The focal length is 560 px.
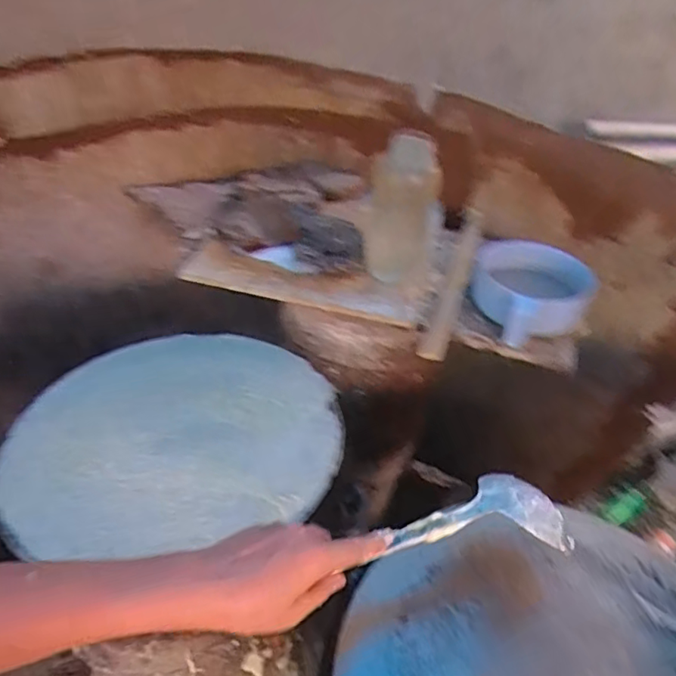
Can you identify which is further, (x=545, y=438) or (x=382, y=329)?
(x=545, y=438)

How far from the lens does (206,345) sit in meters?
0.786

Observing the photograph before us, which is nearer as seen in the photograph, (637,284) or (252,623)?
(252,623)

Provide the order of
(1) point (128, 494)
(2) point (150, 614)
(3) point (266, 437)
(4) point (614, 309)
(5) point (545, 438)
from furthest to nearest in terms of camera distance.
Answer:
(5) point (545, 438), (4) point (614, 309), (3) point (266, 437), (1) point (128, 494), (2) point (150, 614)

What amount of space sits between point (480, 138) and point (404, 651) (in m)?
0.767

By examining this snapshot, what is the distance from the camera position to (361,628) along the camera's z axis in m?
0.480

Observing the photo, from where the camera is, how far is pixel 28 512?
0.568 metres

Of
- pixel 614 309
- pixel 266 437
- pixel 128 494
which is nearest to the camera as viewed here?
pixel 128 494

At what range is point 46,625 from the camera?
32.6 cm

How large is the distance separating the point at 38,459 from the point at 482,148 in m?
0.788

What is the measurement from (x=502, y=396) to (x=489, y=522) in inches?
25.77

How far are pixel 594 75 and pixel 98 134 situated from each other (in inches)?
48.53

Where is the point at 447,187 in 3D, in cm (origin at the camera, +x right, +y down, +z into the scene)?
(19.2, -26.4, 98.6)

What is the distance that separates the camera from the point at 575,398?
1100 millimetres

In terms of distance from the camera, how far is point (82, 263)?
1073mm

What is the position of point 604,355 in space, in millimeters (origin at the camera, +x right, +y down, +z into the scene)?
(500, 32, 1052)

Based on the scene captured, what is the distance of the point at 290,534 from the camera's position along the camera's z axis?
0.401m

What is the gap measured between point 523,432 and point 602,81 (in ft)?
3.166

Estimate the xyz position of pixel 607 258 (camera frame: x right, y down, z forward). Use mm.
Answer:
(462, -137, 962)

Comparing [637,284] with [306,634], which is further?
[637,284]

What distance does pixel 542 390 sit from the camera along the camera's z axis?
3.695ft

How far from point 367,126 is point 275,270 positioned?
1.371 feet

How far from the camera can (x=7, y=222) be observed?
37.72 inches
